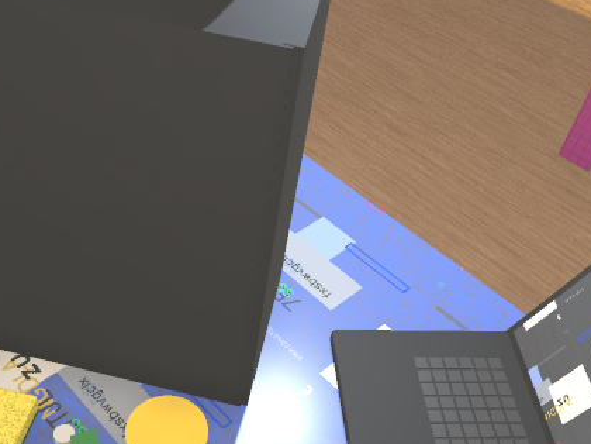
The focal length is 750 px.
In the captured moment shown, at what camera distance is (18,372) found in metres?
0.847

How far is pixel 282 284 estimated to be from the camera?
1.005 m

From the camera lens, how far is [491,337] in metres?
0.971

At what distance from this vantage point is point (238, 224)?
662 millimetres

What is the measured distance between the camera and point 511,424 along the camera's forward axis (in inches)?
34.50

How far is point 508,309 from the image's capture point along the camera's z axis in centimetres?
102.8

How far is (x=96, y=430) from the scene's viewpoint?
0.808m

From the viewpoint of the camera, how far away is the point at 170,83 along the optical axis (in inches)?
22.63

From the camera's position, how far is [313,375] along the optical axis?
2.963ft
